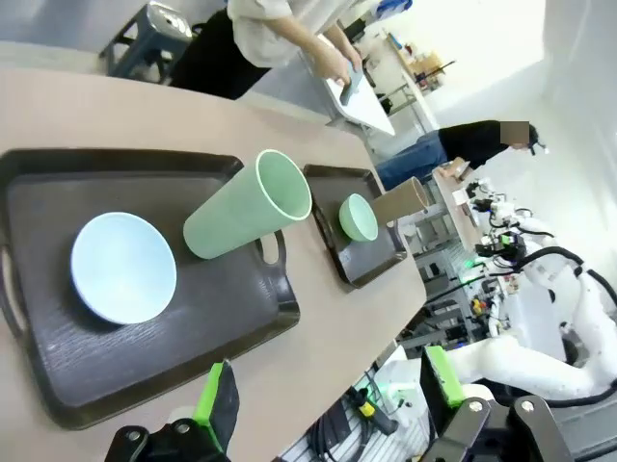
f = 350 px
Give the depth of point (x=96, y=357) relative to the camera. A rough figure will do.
Looks like 30 centimeters.

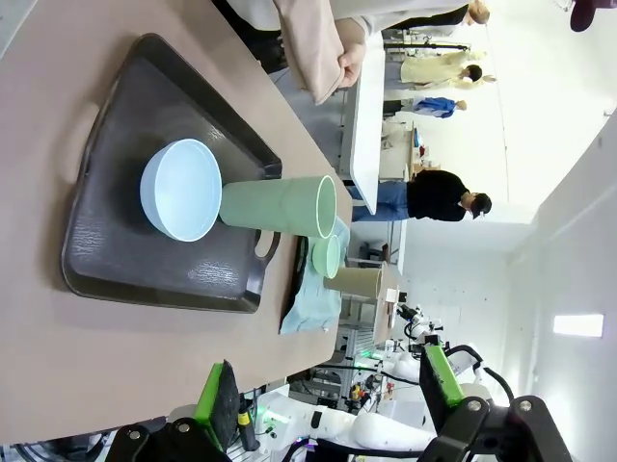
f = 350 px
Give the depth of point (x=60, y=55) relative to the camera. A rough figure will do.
Looks like 24 centimeters.

